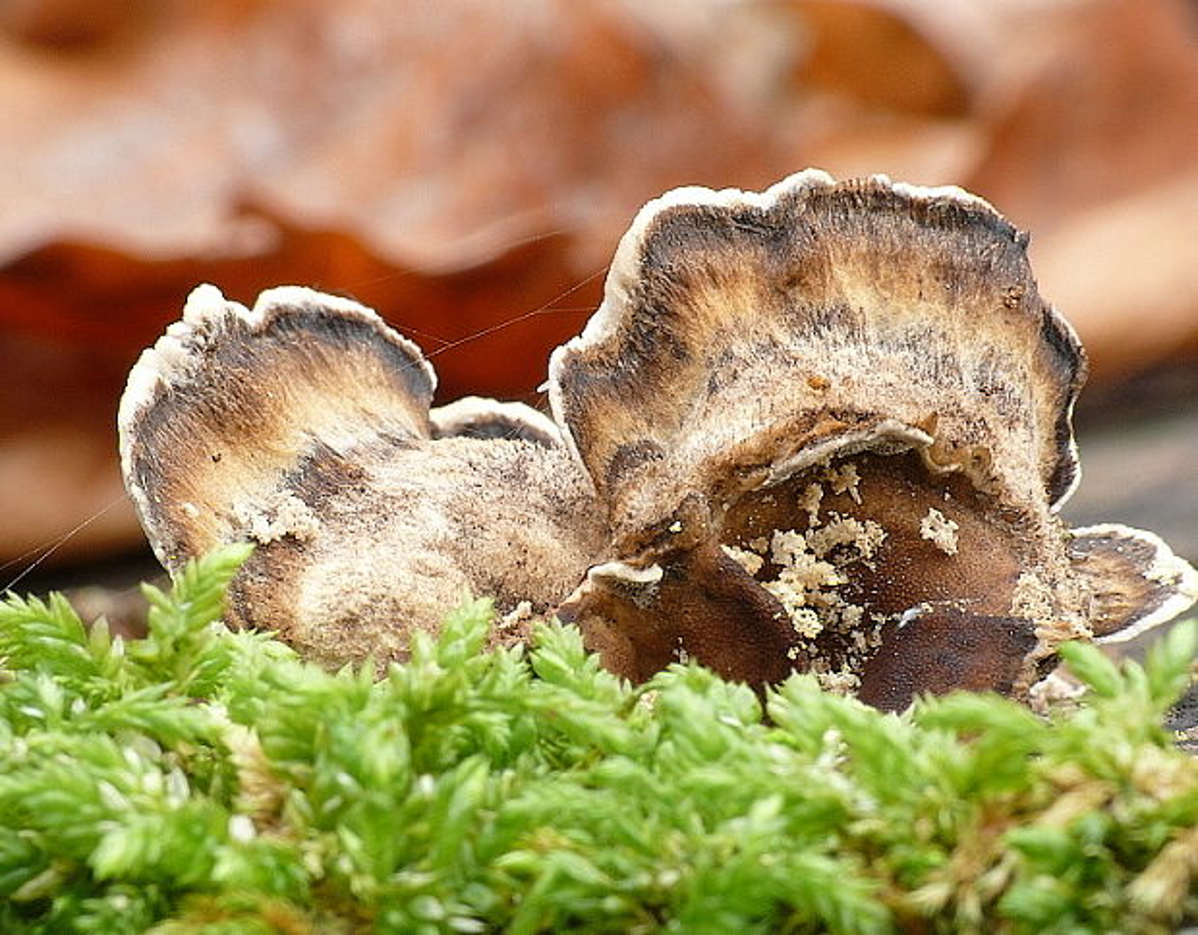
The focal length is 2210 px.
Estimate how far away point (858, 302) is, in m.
0.140
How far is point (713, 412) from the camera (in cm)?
13.6
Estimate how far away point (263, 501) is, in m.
0.147
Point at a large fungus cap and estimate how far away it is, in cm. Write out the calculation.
Pixel: (835, 445)
Edges: (609, 277), (1119, 630)
Size in the image = √((1119 − 609)² + (630 − 277)²) = 620 px
Real size ≈ 3.9 cm
Depth = focal length × real size ÷ size in the image = 2210 × 3.9 ÷ 620 = 13.9 cm
